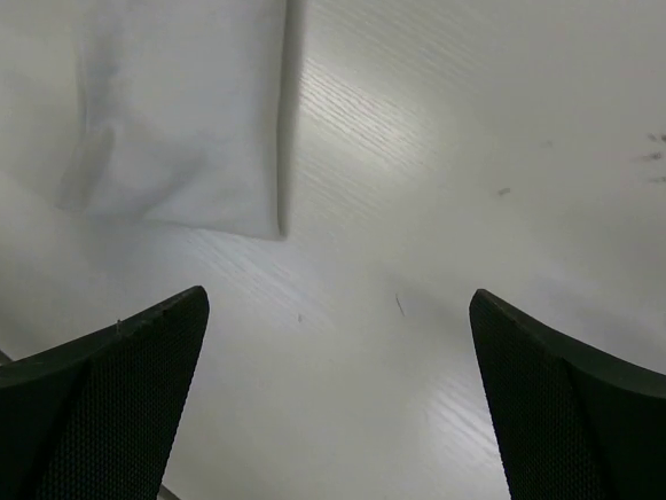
How far would I have to move to get from pixel <639, 290> to pixel <347, 54> in a straight line? Report lengths in inches. -> 8.9 inches
In three-dimensional space, how far apart are pixel <14, 323> and pixel <192, 165>? Report lengths in inches. -> 9.3 inches
I want to know how far pixel <639, 290> is from the camera. Report lengths in inches. -> 9.9 inches
What's the distance to pixel <347, 54> from the camera position? Report lengths in inches. -> 11.1 inches
